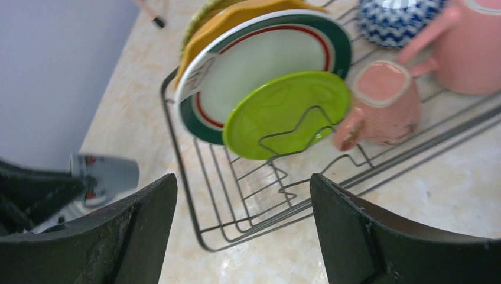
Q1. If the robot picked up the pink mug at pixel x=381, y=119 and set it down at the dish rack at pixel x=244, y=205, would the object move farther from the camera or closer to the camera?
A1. Farther.

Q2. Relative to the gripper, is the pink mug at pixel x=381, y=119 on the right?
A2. Yes.

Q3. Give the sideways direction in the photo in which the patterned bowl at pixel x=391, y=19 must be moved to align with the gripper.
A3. Left.

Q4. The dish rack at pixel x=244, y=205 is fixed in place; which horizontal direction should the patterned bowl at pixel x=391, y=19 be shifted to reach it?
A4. Left.

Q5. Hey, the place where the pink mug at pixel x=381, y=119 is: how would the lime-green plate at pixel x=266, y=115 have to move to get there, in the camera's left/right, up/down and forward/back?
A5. 105 millimeters to the right, 8 millimeters down, 37 millimeters back.

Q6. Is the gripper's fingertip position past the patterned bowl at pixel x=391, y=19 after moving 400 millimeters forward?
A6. Yes.

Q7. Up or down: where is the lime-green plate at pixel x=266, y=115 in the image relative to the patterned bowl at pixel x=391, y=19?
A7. Down.

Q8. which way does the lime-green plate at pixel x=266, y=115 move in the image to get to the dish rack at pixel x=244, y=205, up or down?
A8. Down.

